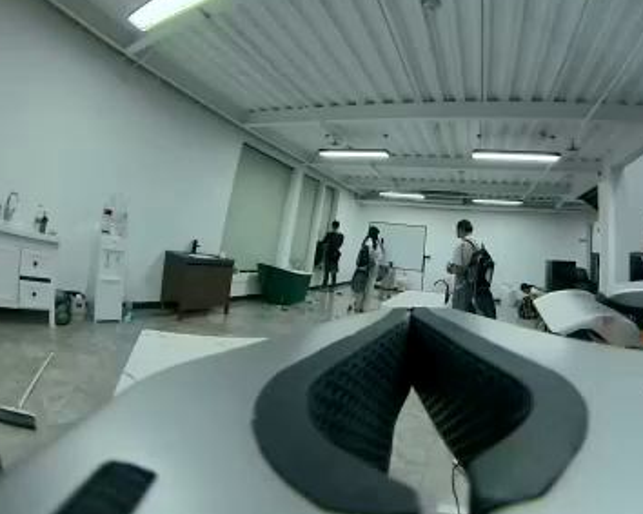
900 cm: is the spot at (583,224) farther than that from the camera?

no

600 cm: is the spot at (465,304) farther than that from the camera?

no

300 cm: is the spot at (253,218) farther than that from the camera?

yes

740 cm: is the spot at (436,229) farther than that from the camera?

no

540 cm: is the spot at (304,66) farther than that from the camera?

no

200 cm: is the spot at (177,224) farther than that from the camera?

yes

